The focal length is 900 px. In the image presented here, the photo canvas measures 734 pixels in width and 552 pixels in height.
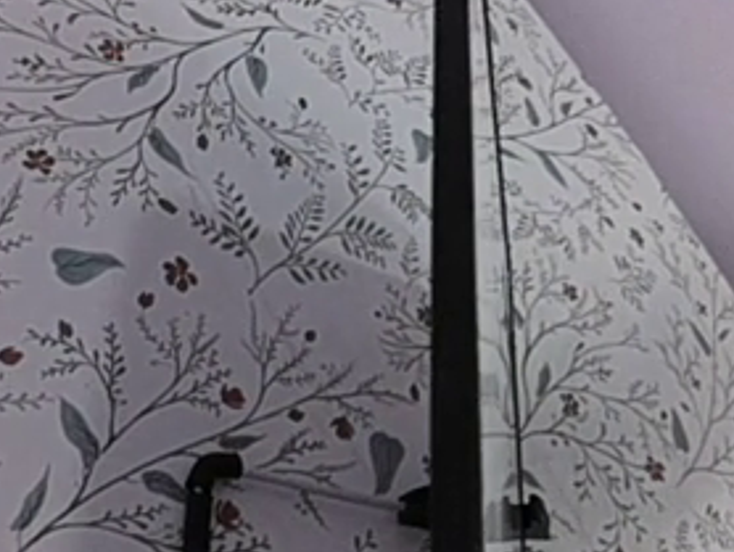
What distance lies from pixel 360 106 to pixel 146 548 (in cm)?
31.1

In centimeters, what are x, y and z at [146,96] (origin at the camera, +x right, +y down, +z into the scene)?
(-11.1, -9.0, 43.9)

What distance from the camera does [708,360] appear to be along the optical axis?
0.634 meters

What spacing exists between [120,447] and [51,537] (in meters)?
0.048

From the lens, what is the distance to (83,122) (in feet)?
1.333

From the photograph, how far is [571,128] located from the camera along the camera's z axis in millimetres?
695

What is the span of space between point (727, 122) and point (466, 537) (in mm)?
727

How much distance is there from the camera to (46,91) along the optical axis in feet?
1.318

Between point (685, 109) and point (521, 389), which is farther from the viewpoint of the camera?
point (685, 109)

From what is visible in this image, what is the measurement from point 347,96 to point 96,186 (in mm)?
194

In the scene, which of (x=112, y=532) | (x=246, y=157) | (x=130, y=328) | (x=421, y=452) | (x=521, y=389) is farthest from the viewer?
(x=521, y=389)

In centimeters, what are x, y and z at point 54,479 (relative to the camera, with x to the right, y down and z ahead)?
(-11.5, 7.3, 30.9)

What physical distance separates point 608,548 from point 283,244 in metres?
0.238

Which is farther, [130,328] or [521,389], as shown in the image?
[521,389]

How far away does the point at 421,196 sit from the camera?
52.8 cm

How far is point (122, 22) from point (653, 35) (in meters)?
0.504

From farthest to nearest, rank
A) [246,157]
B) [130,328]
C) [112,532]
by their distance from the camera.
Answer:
[246,157] → [130,328] → [112,532]

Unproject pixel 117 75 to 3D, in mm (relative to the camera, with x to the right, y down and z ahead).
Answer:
(-126, -100, 434)

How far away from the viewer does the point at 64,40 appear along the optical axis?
42.5cm

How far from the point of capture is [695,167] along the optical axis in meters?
0.770

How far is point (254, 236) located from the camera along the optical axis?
0.434 meters

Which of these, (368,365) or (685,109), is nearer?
(368,365)

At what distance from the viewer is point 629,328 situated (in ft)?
1.936
